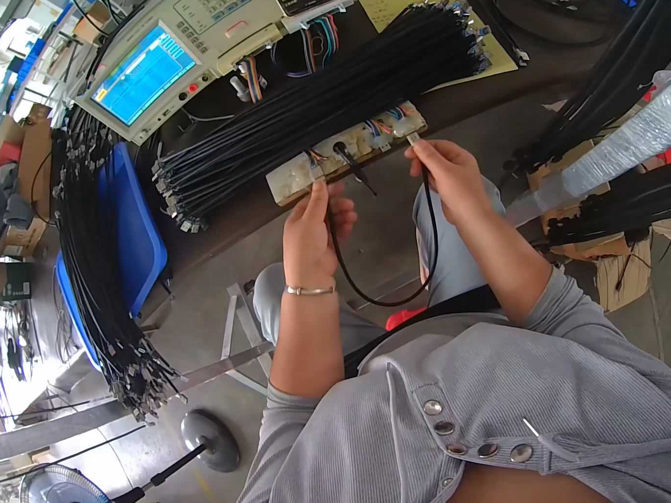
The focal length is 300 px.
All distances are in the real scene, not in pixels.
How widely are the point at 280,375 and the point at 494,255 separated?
305mm

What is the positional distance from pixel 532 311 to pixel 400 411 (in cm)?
21.8

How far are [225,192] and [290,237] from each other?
5.30 inches

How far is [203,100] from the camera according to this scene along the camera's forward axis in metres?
0.47

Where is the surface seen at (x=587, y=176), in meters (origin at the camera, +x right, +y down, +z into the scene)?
(0.304, -0.095, 0.260)

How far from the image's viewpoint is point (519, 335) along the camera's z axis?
0.782 feet

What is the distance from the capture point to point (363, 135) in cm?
37.8

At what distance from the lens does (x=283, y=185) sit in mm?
404

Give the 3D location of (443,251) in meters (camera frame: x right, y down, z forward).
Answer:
(0.187, 0.000, 0.496)

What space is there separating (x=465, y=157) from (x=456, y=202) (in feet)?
0.20

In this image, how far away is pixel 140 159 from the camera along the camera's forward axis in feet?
1.67

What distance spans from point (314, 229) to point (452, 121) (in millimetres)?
262

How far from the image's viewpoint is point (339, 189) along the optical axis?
0.39 meters

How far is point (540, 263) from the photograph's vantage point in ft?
0.99

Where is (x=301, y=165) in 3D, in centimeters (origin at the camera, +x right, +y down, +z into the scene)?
(-4.7, -11.7, 39.8)

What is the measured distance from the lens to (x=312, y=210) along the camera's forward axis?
1.185 feet

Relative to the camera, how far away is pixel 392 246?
1.02m
